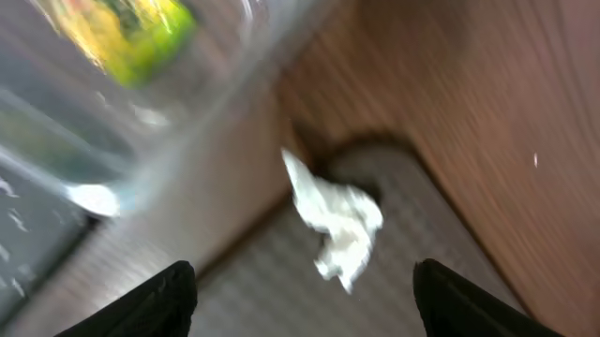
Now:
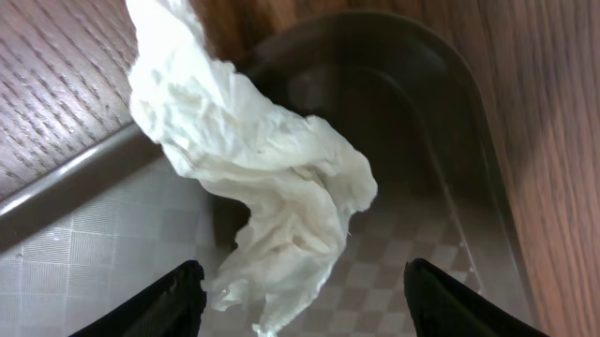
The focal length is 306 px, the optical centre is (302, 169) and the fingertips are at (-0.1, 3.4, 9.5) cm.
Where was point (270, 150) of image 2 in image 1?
[335, 209]
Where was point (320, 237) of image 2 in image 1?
[358, 240]
